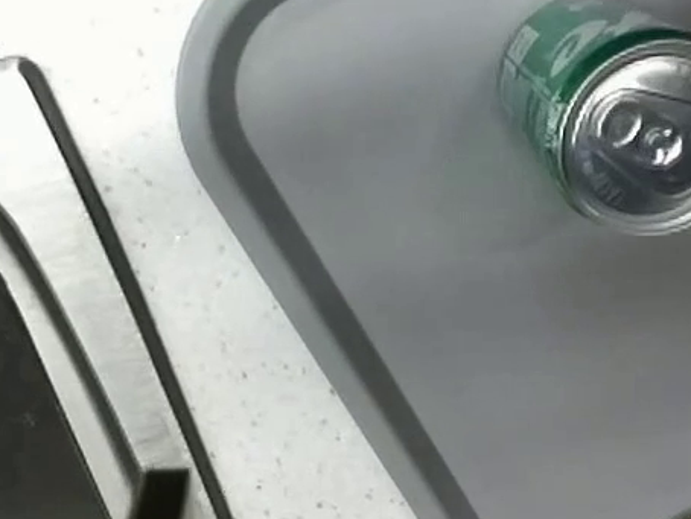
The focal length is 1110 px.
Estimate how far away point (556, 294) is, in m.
0.43
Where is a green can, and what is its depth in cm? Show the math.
Location: (629, 99)
Edge pixels: (577, 209), (667, 25)
Span in the image = sqrt((667 - 577)**2 + (209 - 25)**2) = 205 px
Real span ~ 5.3 cm
Distance from the camera = focal length * real span / span in the image = 1110 * 5.3 / 205 = 28.7 cm
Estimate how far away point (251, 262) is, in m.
0.43
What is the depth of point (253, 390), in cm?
45.3
